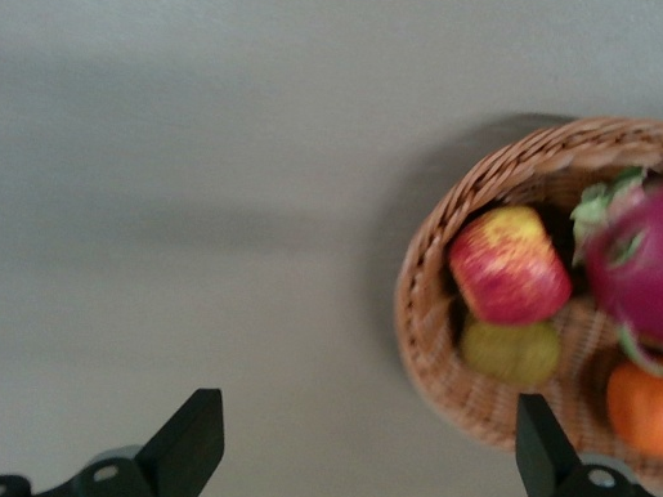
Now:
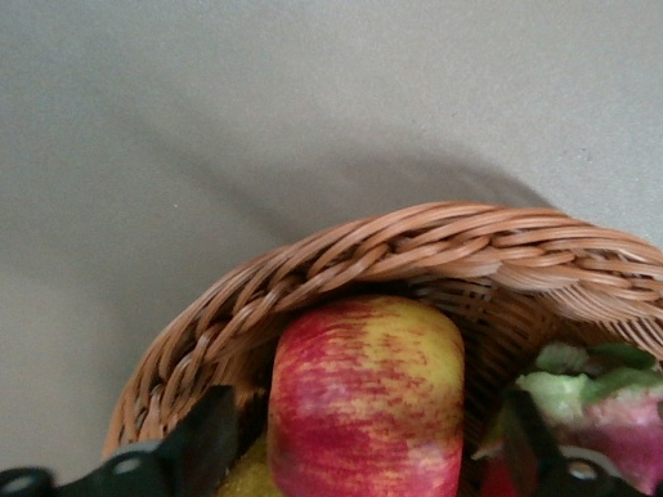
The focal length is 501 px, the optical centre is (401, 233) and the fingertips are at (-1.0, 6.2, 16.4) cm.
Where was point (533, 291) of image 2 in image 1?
[563, 167]
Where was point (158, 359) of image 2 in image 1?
[404, 291]
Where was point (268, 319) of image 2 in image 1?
[440, 252]
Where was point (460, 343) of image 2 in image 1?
[533, 213]
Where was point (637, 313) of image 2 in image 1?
[616, 151]
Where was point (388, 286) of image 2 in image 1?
[486, 206]
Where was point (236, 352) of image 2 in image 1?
[434, 274]
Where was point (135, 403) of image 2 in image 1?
[403, 319]
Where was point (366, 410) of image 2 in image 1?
[502, 263]
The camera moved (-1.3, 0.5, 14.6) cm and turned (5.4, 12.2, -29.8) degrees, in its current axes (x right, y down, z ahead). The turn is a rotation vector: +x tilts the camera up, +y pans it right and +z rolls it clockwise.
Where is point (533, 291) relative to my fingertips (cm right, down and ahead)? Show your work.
Same point in image 1: (563, 167)
Lens distortion: small
Without the rotation = (563, 167) rotated by (-5.4, -12.2, 29.8) degrees = (454, 273)
Disparity in x = 454 - 533 = -79 px
Pixels from centre = 454 - 401 = 53 px
Depth = (focal length * move right - pixels from centre * move ahead) / disparity = (501 * (-1.3) - 53 * 14.6) / (-79) = (-651.3 - 773.8) / (-79) = -1425.1 / (-79) = 18.0 cm
Right of the camera = (x - centre x) * depth / focal length = (533 - 401) * 18.0 / 501 = 4.7 cm
Down from the camera = (y - centre y) * depth / focal length = (291 - 233) * 18.0 / 501 = 2.1 cm
Offset = (right, down, depth) - fingertips = (4.7, 2.1, 18.0) - (-1.0, 6.2, 16.4) = (5.7, -4.1, 1.6) cm
Would the fingertips close on that exact spot? no
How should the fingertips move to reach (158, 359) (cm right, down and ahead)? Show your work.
Same point in image 1: (404, 291)
Lens distortion: small
Without the rotation = (404, 291) rotated by (-5.4, -12.2, 29.8) degrees = (257, 305)
Disparity in x = 257 - 158 = 99 px
Pixels from centre = 257 - 401 = -144 px
Depth = (focal length * move right - pixels from centre * move ahead) / disparity = (501 * (-1.3) - (-144) * 14.6) / 99 = (-651.3 - (-2102.4)) / 99 = 1451.1 / 99 = 14.7 cm
Right of the camera = (x - centre x) * depth / focal length = (158 - 401) * 14.7 / 501 = -7.1 cm
Down from the camera = (y - centre y) * depth / focal length = (359 - 233) * 14.7 / 501 = 3.7 cm
Offset = (right, down, depth) - fingertips = (-7.1, 3.7, 14.7) - (-1.0, 6.2, 16.4) = (-6.1, -2.5, -1.7) cm
Would the fingertips close on that exact spot? no
